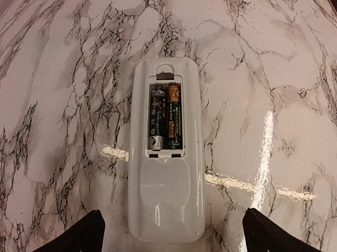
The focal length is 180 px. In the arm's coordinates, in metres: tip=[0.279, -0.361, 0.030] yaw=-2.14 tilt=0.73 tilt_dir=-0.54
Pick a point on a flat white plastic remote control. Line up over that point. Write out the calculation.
Flat white plastic remote control: at (165, 199)
Spot straight below the gripper: (173, 221)
Gap right in the image ≈ -0.004 m
Gap up in the image ≈ 0.013 m
Image right, in the arm's axes = (cos(yaw), sin(yaw)) = (cos(-2.14), sin(-2.14)) = (-0.539, -0.842)
Image up, in the arm's axes = (-sin(yaw), cos(yaw)) = (0.842, -0.539)
Move = gap right × image right + gap up × image up = -0.004 × (-0.539, -0.842) + 0.013 × (0.842, -0.539) = (0.013, -0.004) m
Target = tip + move = (0.279, -0.361) + (0.013, -0.004) = (0.292, -0.365) m
Distance to move = √(0.013² + (-0.004)²) = 0.014 m
Lined up already (within 0.02 m)? 0.014 < 0.02, so yes
